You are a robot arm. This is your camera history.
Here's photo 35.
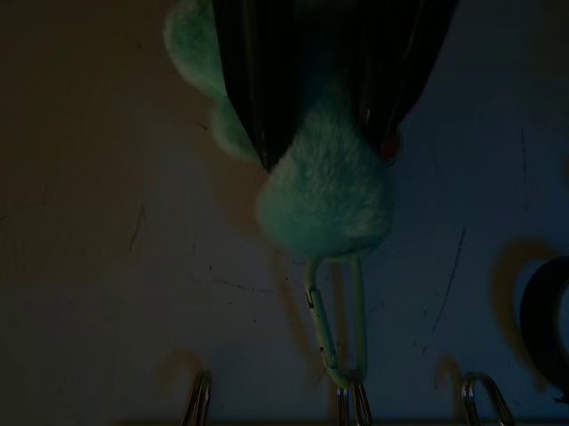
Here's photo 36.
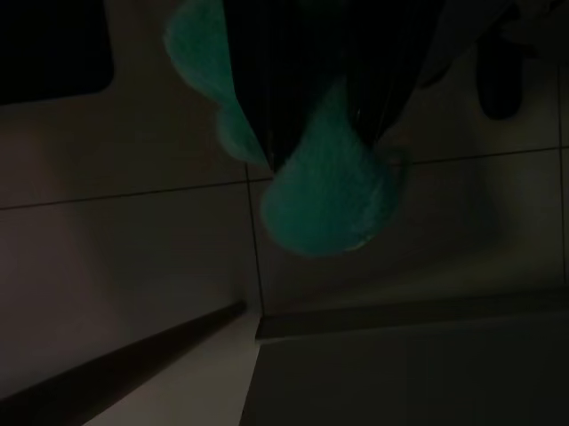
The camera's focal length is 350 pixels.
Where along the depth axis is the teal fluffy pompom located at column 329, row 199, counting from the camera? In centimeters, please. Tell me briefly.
Estimated at 8.2 cm.

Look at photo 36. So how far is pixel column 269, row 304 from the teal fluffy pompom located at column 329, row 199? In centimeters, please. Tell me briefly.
Looks like 63.8 cm.

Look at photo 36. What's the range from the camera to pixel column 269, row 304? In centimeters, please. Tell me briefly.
About 69.5 cm from the camera.

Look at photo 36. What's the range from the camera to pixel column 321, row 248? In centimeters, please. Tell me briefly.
Somewhere near 8.8 cm.

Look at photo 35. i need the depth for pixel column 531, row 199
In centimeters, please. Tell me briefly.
Approximately 13.6 cm.

